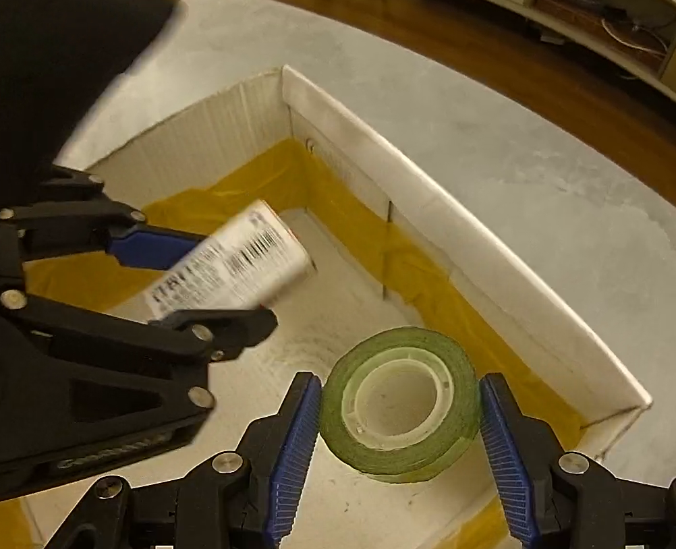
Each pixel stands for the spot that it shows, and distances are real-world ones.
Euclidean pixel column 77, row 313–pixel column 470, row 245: 13 cm
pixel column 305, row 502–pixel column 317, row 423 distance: 12 cm
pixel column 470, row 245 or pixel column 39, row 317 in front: pixel column 39, row 317
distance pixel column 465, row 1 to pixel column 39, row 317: 185 cm
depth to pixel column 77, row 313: 9 cm
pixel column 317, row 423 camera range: 11 cm
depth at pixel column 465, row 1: 140 cm
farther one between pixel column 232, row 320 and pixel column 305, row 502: pixel column 305, row 502
